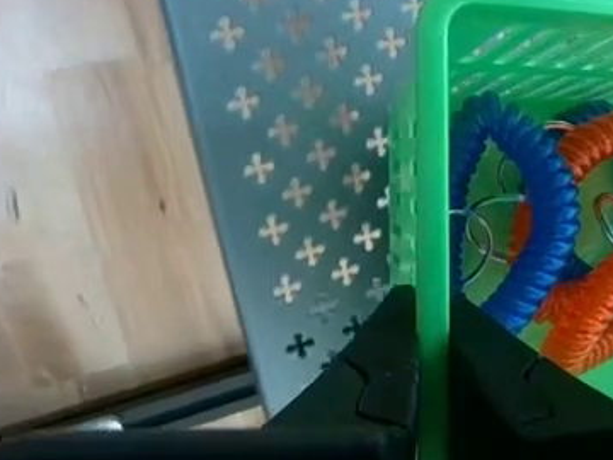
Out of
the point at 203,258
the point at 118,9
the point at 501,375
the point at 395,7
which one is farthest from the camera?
the point at 203,258

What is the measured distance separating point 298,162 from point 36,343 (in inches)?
7.37

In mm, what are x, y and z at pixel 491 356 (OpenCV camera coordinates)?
(25, 17, 72)

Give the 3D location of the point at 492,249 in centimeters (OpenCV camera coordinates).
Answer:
(5.3, 0.6, 15.2)

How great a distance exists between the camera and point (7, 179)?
254mm

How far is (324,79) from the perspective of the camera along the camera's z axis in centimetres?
14.0

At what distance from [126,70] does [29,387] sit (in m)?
0.15

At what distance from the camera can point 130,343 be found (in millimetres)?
279

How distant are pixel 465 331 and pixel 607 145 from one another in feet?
0.27

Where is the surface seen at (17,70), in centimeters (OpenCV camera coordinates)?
(-11.9, -6.6, 24.6)

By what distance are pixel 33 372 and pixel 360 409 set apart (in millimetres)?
251

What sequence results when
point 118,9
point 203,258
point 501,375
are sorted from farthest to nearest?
point 203,258, point 118,9, point 501,375

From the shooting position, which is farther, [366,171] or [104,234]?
[104,234]

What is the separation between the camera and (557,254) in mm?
121

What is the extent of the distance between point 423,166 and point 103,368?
0.24 metres

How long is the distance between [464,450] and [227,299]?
0.22m

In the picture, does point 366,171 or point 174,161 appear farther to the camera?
point 174,161

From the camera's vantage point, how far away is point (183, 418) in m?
0.28

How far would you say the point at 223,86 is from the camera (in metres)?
0.14

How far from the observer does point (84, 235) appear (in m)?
0.27

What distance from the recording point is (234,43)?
0.439 feet

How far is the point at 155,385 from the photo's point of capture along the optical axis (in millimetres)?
286
